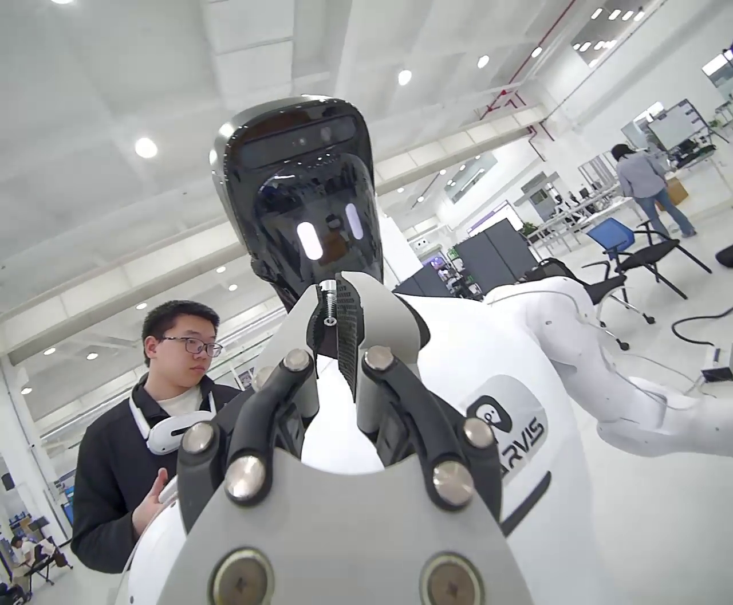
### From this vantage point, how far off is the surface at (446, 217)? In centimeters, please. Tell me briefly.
The distance from the camera to the surface at (446, 217) is 629.8 centimeters.

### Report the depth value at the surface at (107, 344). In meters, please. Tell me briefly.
The surface at (107, 344) sits 4.781 meters from the camera.

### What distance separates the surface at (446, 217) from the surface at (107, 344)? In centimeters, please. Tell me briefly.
A string stretched from the surface at (446, 217) to the surface at (107, 344) would measure 716.6 centimeters.

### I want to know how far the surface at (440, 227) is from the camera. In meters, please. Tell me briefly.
The range from the camera to the surface at (440, 227) is 6.264 meters.

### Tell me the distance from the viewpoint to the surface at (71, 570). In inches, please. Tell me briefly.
The surface at (71, 570) appears at a camera distance of 103.2 inches.

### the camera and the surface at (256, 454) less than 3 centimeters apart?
No

